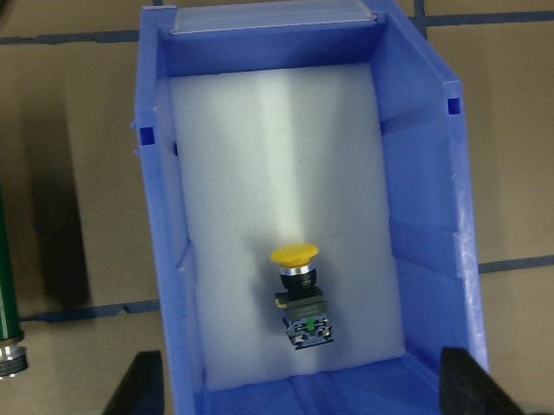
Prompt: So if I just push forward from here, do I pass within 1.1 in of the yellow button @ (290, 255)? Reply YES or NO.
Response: YES

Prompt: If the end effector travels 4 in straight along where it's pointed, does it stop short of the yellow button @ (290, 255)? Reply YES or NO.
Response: YES

